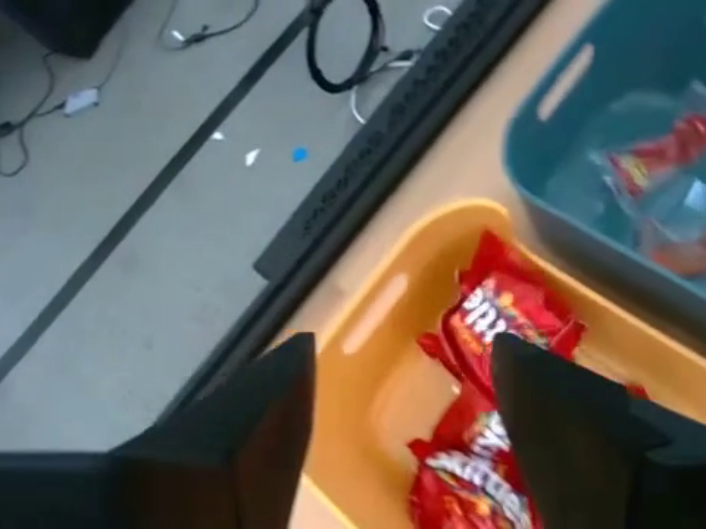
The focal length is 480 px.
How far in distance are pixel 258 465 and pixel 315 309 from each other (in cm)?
23.8

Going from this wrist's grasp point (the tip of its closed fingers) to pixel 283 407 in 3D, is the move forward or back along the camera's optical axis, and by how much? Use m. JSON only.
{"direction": "back", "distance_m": 0.032}

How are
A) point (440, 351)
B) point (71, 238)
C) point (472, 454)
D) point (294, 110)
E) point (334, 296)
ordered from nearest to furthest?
1. point (472, 454)
2. point (440, 351)
3. point (334, 296)
4. point (294, 110)
5. point (71, 238)

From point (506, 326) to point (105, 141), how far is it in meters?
1.903

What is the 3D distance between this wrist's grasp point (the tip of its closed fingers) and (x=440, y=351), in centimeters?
15.1

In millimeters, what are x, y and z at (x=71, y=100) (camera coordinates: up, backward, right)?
(654, -1934, -1121)

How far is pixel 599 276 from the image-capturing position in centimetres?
21.6

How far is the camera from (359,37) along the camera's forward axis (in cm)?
147.4

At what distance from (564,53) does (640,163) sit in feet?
0.273

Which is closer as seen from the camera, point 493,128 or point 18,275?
point 493,128

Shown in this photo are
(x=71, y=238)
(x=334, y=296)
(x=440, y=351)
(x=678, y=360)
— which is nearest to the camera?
(x=678, y=360)

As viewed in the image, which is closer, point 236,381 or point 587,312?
point 236,381

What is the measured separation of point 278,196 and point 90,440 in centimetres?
87.7

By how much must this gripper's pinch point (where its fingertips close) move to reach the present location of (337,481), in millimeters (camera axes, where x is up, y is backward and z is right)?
(-73, -93, -21)

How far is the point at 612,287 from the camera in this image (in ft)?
0.705

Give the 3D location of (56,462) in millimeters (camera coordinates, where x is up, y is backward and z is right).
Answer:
(-14, -35, -21)

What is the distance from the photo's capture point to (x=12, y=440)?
1.455 metres

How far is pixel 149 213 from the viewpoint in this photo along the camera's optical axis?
1.580m

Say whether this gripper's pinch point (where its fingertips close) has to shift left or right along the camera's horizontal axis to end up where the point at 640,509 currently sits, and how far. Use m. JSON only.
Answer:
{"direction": "right", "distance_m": 0.021}

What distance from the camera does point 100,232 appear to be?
5.336ft

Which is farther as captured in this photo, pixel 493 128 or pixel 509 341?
pixel 493 128

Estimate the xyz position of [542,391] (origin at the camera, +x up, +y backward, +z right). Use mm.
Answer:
(-22, -81, 33)

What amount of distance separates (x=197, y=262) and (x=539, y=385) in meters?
1.449

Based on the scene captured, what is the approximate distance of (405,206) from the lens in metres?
0.309

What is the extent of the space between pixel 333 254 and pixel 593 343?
0.515 ft

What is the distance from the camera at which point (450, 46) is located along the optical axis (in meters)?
0.329

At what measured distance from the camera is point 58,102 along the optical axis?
6.436 ft
